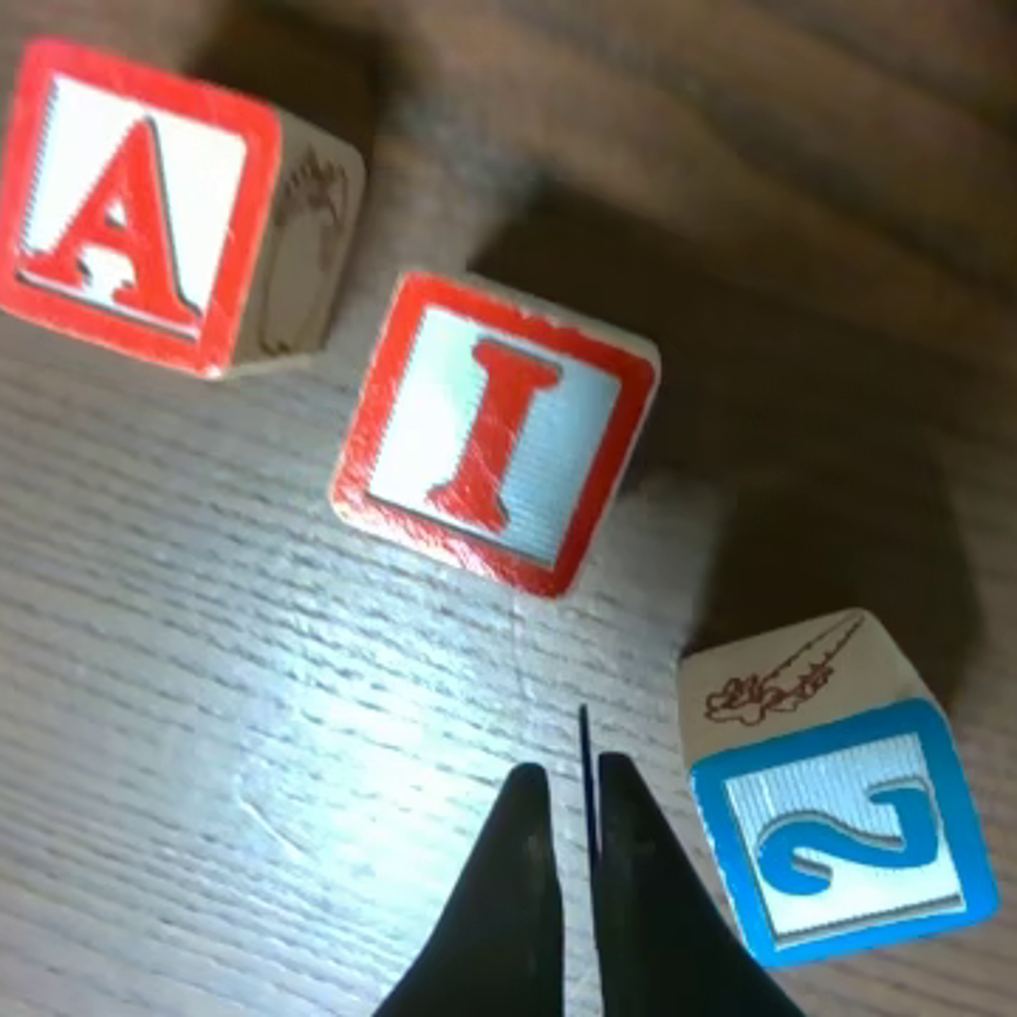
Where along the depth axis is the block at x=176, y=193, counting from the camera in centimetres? 9.8 centimetres.
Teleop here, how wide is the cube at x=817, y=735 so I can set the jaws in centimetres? 2.8 centimetres.
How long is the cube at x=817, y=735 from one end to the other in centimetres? 4.0 centimetres.
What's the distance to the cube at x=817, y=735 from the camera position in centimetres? 10.2 centimetres.
